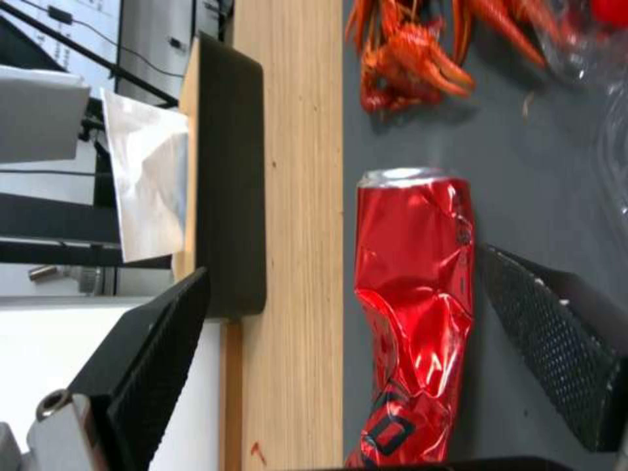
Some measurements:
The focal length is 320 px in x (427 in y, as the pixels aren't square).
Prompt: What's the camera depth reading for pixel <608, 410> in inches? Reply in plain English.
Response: Measured from the camera, pixel <608, 410> is 3 in away.

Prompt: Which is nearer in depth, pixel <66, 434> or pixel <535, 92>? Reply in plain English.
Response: Weighing pixel <66, 434> against pixel <535, 92> for camera distance, the nearer is pixel <66, 434>.

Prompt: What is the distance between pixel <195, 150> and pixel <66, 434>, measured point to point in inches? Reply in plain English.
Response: From pixel <195, 150> to pixel <66, 434> it is 11 in.

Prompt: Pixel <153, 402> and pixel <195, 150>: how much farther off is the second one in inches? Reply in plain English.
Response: The additional distance from the camera to pixel <195, 150>, beyond pixel <153, 402>, is 9 in.

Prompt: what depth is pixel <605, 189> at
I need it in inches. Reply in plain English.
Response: Relative to the camera, pixel <605, 189> sits at a depth of 5 in.

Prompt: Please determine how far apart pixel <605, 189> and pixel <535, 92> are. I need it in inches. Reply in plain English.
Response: Pixel <535, 92> lies at a distance from pixel <605, 189> of about 2 in.

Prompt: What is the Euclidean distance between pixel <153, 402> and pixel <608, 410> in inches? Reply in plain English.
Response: The actual distance between pixel <153, 402> and pixel <608, 410> is close to 4 in.

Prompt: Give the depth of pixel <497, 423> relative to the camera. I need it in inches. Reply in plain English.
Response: Along the camera's viewing axis, pixel <497, 423> is 6 in out.

